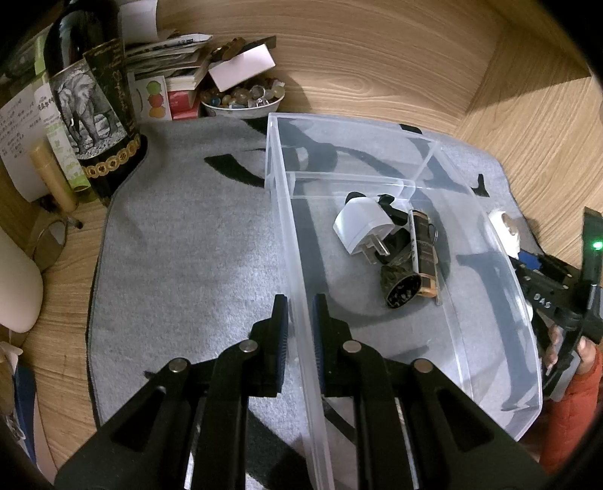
farther one between pixel <216, 282> and pixel <176, 370>: pixel <216, 282>
viewer distance to pixel <223, 344> (centimetres): 13
z offset pixel <389, 185> from pixel <479, 238> (centimetres): 7
